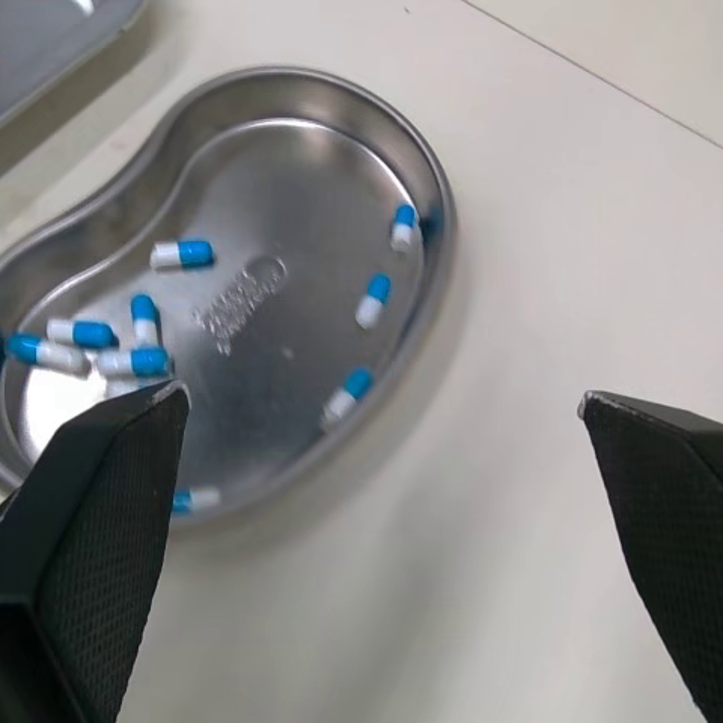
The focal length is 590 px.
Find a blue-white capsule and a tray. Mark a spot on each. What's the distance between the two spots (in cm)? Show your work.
Blue-white capsule: at (94, 335), depth ≈ 18.5 cm
Tray: at (288, 166), depth ≈ 22.7 cm
Difference across the image ≈ 8.8 cm
Depth difference = 22.7 − 18.5 = 4.2 cm
Total distance = √(difference across the image² + depth difference²) = √(8.8² + 4.2²) = 9.8 cm
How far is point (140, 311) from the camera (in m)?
0.191
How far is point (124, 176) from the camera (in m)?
0.192
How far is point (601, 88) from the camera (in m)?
0.272
